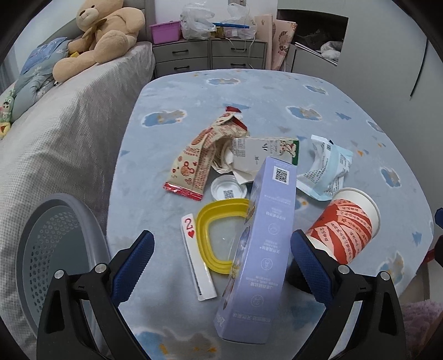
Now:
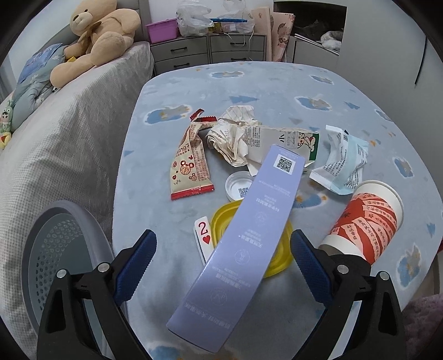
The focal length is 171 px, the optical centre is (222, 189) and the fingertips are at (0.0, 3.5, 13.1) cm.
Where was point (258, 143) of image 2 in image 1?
[243, 153]
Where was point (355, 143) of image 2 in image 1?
[338, 152]
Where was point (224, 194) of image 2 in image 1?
[210, 195]
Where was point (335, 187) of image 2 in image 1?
[315, 193]
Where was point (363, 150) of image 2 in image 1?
[346, 159]
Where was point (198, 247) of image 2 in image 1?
[184, 241]
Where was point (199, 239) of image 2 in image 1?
[185, 234]
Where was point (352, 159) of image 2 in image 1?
[333, 167]
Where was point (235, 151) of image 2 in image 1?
[222, 158]
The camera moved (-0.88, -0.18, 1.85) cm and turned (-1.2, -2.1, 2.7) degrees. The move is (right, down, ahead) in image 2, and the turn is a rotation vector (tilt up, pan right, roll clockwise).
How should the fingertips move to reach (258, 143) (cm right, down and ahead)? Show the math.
Same point in image 1: (243, 153)
Lens distortion: too large to triangulate
Estimated depth ≈ 16.5 cm
Right of the camera ≈ 3.6 cm
Down from the camera ≈ -4.6 cm
Offset = (right, down, depth) - fingertips = (3.6, -4.6, 16.5) - (0.0, 3.5, 13.1) = (3.6, -8.1, 3.4) cm
Between the fingers? no
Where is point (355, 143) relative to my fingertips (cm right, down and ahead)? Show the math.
Same point in image 1: (338, 152)
Lens distortion: too large to triangulate
Estimated depth ≈ 16.7 cm
Right of the camera ≈ 17.5 cm
Down from the camera ≈ -6.1 cm
Offset = (right, down, depth) - fingertips = (17.5, -6.1, 16.7) - (0.0, 3.5, 13.1) = (17.5, -9.6, 3.6) cm
Between the fingers? no
